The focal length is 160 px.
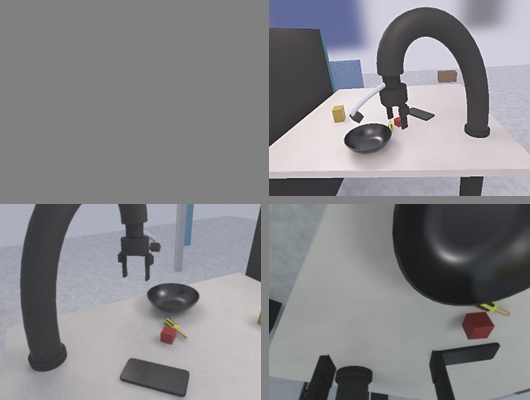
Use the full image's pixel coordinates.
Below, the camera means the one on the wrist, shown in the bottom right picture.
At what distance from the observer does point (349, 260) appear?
0.178 metres

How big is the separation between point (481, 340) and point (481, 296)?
187mm

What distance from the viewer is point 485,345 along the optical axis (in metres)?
0.335

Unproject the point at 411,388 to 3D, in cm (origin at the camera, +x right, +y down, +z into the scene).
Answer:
(3.7, 28.1, 51.4)

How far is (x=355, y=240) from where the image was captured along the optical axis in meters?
0.163

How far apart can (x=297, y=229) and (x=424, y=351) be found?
921 mm

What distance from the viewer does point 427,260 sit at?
0.168 meters

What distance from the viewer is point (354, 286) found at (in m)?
0.204

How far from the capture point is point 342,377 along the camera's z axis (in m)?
0.359

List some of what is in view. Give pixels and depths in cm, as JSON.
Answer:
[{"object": "cube", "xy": [477, 325], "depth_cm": 24.3}, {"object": "bowl", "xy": [479, 248], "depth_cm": 17.7}, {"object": "phone", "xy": [470, 353], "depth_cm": 35.0}]

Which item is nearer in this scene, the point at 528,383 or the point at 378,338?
the point at 378,338

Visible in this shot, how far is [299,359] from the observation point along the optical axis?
0.328 meters

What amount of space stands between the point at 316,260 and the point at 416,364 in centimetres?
31.9

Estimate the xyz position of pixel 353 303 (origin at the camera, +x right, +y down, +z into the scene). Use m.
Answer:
(-0.067, 0.003, 0.226)

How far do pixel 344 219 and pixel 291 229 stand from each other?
91.9 centimetres

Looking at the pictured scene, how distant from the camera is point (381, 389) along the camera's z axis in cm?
49.7
